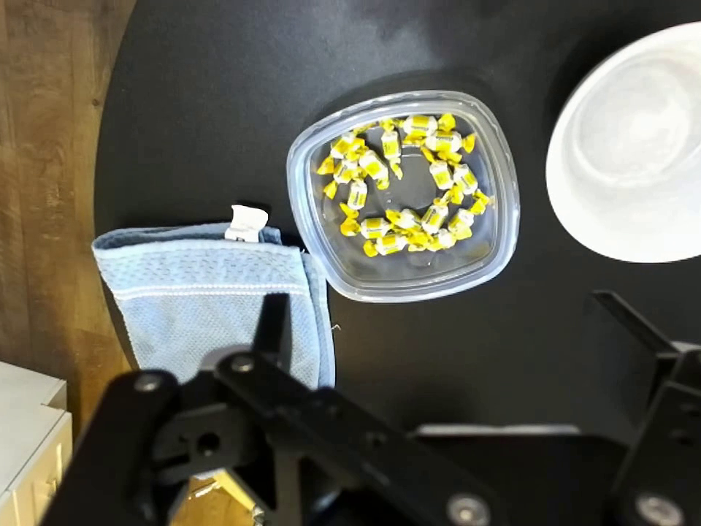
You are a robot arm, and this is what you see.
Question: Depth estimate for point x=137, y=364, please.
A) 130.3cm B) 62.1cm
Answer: B

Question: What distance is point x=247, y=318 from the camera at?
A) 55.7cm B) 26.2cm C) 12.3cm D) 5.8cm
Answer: A

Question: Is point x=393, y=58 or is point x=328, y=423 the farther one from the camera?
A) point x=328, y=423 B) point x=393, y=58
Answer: B

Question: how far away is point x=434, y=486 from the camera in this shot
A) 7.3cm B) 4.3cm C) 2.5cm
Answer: A

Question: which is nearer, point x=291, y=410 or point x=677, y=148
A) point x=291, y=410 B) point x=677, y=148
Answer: A

